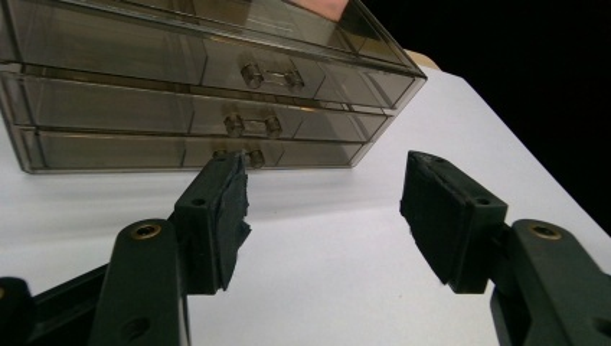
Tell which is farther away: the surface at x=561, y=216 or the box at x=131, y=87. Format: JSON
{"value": "surface at x=561, y=216"}
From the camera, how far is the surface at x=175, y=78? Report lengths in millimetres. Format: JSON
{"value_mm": 155}
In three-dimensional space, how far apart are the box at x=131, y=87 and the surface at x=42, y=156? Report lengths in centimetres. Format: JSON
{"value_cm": 6.6}
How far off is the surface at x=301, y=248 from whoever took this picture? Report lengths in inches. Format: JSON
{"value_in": 8.4}
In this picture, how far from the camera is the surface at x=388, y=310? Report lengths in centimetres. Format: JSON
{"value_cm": 21.3}
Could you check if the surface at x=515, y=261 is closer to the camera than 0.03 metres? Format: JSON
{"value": false}
